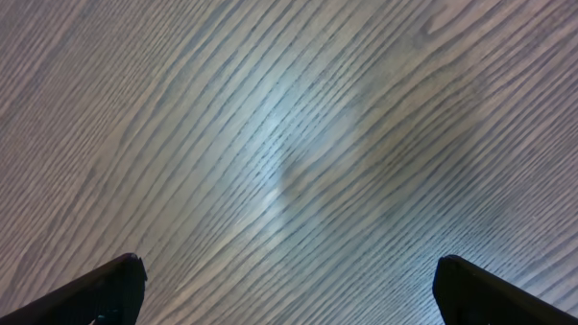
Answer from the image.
Estimate the true distance between point (x=565, y=141) and point (x=232, y=140). (in inches) Just the number.
Answer: 8.8
Which of these is closer to the viewer: point (x=565, y=141) or point (x=100, y=112)?
Answer: point (x=565, y=141)
Check whether the distance from the camera to point (x=462, y=236) is below 10 inches.
Answer: yes
Depth to point (x=373, y=304), please. (in inches) Just the number.
Answer: 9.1
Estimate how far from the lens point (x=289, y=25) is. (in inches) Just the number.
Answer: 8.6
How much distance separates the camera from point (x=232, y=140) (inches)? Just the number.
Answer: 9.2
distance camera point (x=435, y=31)
(in inches) Just the number.
Answer: 8.0
